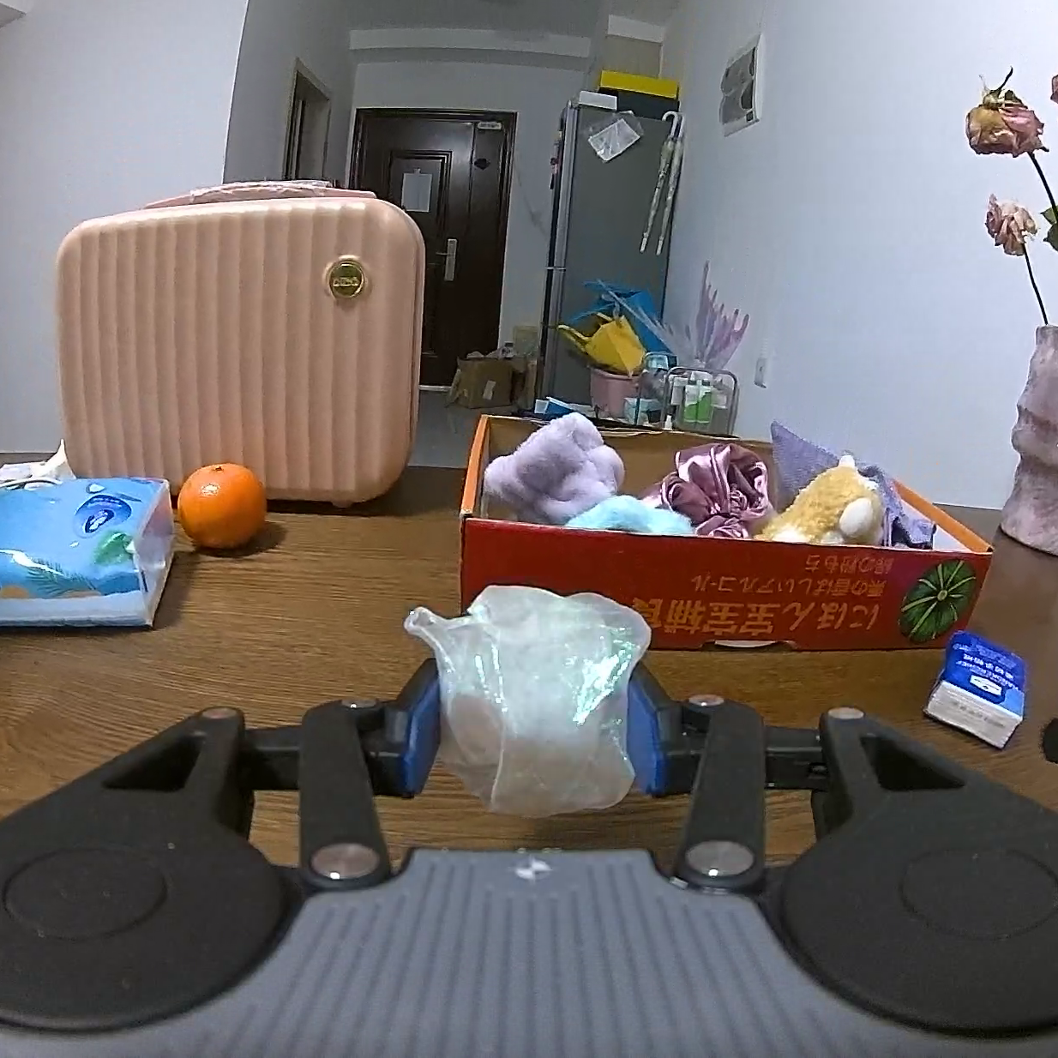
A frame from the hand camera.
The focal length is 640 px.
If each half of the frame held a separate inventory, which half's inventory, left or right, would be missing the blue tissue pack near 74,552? right
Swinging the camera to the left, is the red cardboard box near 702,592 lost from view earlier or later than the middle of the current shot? earlier
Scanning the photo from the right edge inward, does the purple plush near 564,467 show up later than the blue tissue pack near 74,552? no
